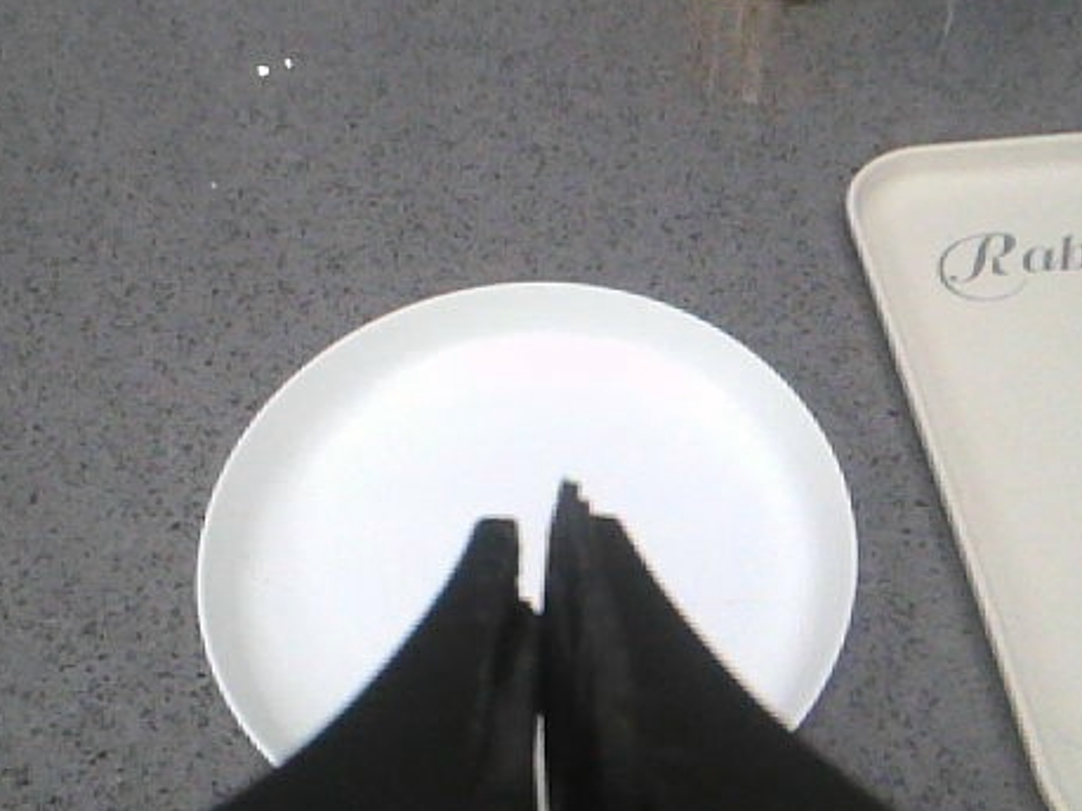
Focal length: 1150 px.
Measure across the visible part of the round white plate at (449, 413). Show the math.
Actual size ≈ 18.5 cm
Opposite edges: (203, 536), (844, 489)
Apparent size = √((844 − 203)² + (536 − 489)²) = 643 px
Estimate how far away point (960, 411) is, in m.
0.363
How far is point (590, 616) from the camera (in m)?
0.094
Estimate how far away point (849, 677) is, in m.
0.314
